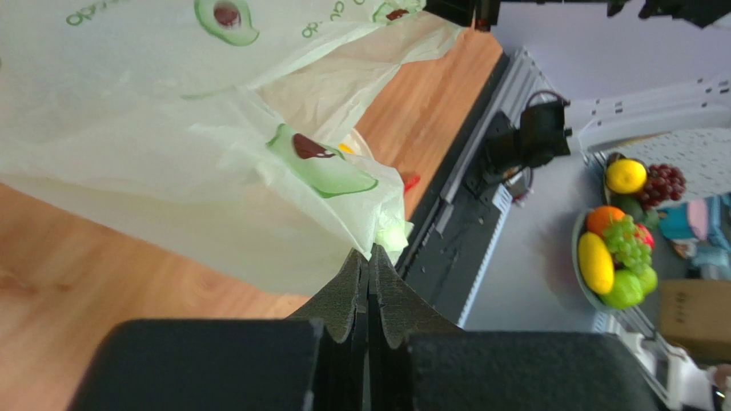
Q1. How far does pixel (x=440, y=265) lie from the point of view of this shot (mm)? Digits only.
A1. 551

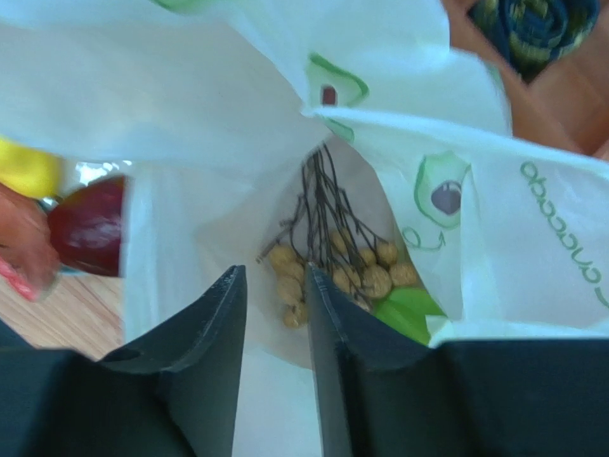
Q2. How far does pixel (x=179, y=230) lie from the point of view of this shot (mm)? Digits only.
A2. 322

